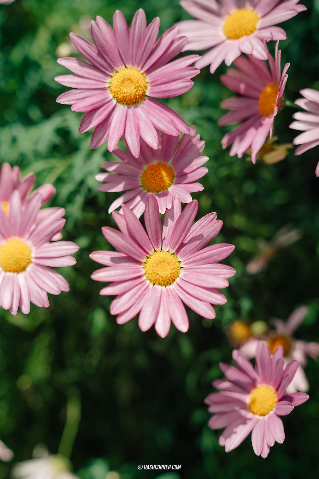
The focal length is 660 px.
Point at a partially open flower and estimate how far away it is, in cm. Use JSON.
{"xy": [254, 399], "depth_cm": 28.8}
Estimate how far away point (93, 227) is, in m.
0.332
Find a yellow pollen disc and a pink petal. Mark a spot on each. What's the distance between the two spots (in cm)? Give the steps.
Yellow pollen disc: pixel (128, 86), depth ≈ 28.4 cm
Pink petal: pixel (153, 221), depth ≈ 27.3 cm
Offset across the image ≈ 5.9 cm
Depth offset = 28.4 - 27.3 = 1.1 cm
Total distance = sqrt(offset across the image^2 + depth offset^2) = sqrt(5.9^2 + 1.1^2) = 6.0 cm
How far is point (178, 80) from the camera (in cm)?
27.3
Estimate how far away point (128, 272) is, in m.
0.277
